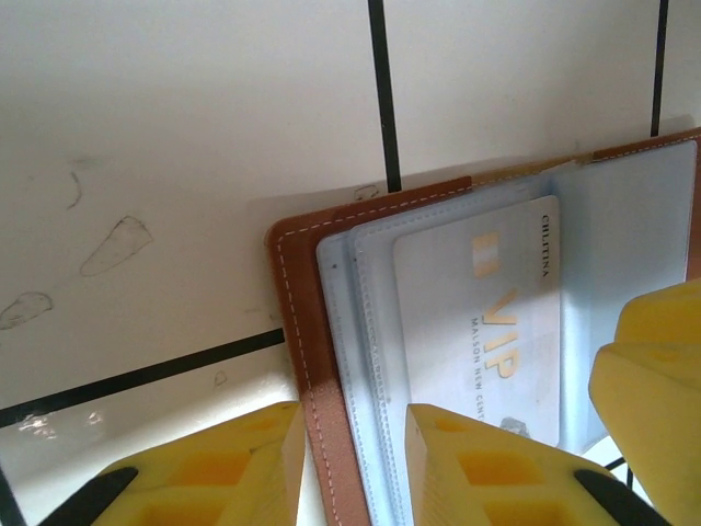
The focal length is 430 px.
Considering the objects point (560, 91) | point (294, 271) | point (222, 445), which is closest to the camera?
point (222, 445)

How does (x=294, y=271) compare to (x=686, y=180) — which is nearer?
(x=294, y=271)

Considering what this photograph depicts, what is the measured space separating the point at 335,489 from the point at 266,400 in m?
0.031

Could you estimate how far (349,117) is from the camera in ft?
0.333

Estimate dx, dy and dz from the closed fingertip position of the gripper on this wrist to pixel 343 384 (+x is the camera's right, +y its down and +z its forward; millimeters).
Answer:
(-3, -5, 12)

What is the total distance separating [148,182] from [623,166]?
0.420 ft

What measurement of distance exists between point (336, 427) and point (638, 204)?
112 mm

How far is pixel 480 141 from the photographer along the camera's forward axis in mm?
117

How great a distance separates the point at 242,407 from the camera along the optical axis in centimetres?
10.7

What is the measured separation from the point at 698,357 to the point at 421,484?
5.7 cm

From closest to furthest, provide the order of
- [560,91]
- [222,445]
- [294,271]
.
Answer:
[222,445] < [294,271] < [560,91]

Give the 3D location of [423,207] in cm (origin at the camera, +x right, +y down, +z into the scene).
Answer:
(1.8, -1.4, 10.6)

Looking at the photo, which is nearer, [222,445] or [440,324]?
[222,445]

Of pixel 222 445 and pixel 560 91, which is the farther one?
pixel 560 91

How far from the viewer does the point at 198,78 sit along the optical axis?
8.7 centimetres

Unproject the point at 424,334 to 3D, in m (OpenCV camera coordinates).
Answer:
(0.019, 0.017, 0.109)

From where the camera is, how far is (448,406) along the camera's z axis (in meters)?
0.119

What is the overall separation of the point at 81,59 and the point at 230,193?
0.036 m

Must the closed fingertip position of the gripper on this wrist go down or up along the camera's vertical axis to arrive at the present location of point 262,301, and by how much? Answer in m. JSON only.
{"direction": "up", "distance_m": 0.026}

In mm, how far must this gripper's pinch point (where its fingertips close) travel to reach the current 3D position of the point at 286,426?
22

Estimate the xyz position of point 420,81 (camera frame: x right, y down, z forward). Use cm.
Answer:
(1.8, -4.5, 10.6)

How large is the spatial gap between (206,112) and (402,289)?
5.8 centimetres

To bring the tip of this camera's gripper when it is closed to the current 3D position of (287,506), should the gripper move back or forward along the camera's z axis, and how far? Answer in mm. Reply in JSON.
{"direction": "back", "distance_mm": 19}

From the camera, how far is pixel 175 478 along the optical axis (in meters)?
0.063

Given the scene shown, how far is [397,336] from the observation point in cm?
10.6

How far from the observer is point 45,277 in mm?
85

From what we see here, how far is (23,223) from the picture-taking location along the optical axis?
0.081 m
